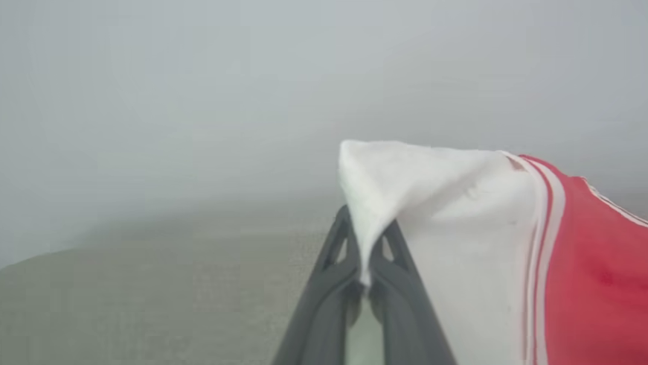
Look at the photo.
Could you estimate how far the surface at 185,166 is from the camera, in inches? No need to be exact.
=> Roughly 22 inches
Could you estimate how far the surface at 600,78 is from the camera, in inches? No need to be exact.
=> Roughly 17 inches
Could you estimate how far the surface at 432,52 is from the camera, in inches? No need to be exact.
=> Roughly 17 inches
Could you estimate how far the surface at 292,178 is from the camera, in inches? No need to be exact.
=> Roughly 22 inches
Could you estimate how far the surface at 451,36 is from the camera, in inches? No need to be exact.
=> Roughly 16 inches
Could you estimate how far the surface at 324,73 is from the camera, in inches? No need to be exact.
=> Roughly 18 inches
